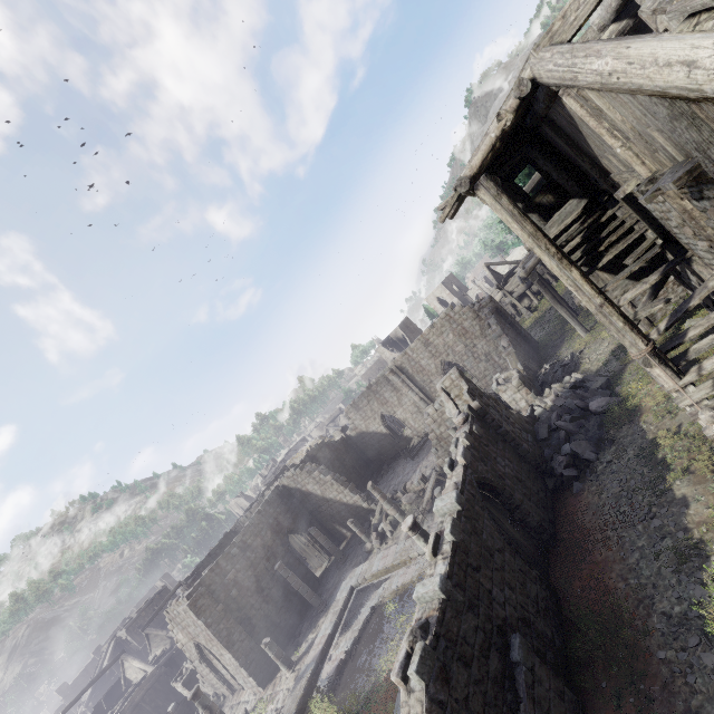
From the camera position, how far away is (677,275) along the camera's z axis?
10305 mm

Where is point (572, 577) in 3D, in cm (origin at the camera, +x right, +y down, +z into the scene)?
(605, 617, 1000)

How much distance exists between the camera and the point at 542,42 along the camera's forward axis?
638cm

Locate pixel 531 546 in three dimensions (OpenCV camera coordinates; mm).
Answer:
(5437, 5889, 11117)

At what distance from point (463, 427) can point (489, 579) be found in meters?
5.46

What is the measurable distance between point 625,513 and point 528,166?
28.9 meters

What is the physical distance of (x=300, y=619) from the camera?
2391 cm

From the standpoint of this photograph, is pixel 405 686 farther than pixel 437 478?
No

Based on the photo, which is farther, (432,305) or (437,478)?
(432,305)

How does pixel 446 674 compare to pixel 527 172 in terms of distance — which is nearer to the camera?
pixel 446 674

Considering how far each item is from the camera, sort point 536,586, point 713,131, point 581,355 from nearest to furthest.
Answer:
1. point 713,131
2. point 536,586
3. point 581,355

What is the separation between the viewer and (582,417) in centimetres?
1477

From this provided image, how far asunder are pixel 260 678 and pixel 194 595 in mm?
6013

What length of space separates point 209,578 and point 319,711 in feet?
35.3

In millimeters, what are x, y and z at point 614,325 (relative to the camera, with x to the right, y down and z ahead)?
(5476, -677, 7602)

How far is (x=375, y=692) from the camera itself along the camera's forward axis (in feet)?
44.3

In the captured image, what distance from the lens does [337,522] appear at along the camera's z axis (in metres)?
28.2

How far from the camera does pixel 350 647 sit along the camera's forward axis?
17.2m

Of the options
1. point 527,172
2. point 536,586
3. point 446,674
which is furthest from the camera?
point 527,172

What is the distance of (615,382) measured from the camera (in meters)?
15.3

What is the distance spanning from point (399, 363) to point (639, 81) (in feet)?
91.0

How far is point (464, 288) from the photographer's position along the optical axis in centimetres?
7888

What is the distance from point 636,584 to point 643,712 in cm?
247
